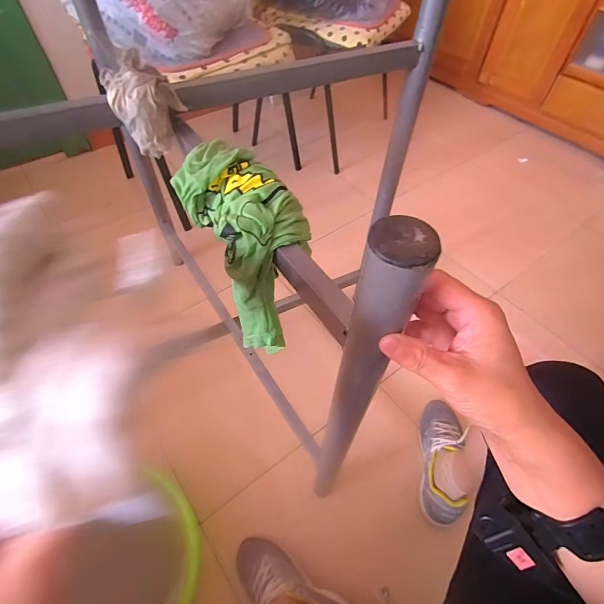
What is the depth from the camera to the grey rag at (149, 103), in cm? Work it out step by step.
Opposite edges: (99, 66), (163, 155)
Real size across the line of sight ≈ 12.8 cm
Size in the image = √((163 − 99)² + (155 − 66)²) = 110 px
Focal length ≈ 360 px
Distance from the camera = focal length × real size ÷ size in the image = 360 × 12.8 ÷ 110 = 41.9 cm
